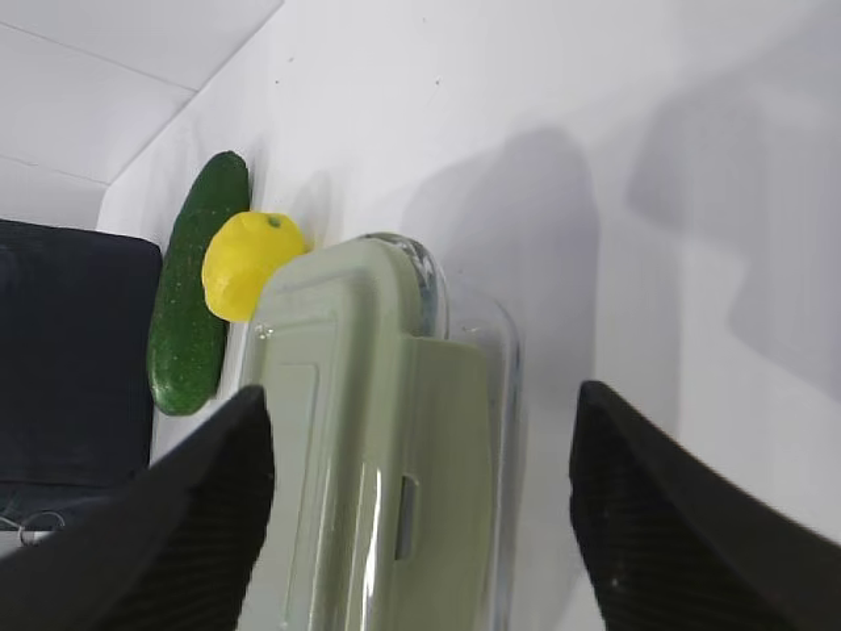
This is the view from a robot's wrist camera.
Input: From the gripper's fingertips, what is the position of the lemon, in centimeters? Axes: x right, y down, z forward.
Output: [-7.9, -4.9, 18.8]
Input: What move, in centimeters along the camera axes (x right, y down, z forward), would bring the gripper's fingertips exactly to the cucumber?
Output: [-14.0, 0.1, 27.0]
